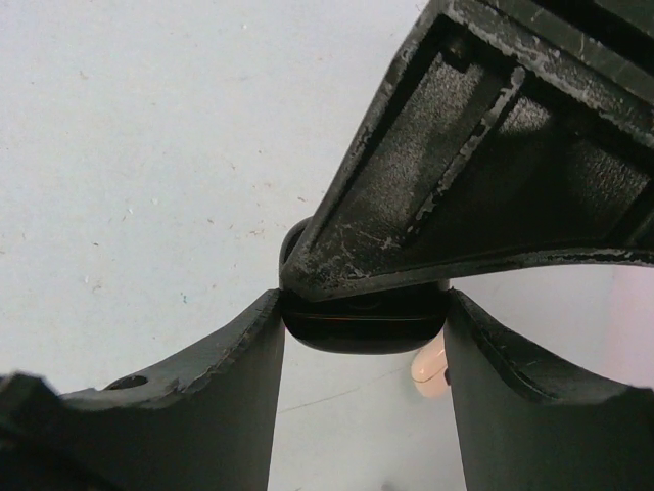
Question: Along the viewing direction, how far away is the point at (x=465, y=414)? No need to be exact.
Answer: 111mm

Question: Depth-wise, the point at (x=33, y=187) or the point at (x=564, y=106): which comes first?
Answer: the point at (x=564, y=106)

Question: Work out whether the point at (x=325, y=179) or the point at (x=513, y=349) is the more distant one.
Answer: the point at (x=325, y=179)

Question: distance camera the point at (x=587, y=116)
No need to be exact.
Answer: 83mm

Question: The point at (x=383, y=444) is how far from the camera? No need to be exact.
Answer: 373mm

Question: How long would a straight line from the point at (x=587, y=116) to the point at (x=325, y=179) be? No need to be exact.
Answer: 233mm

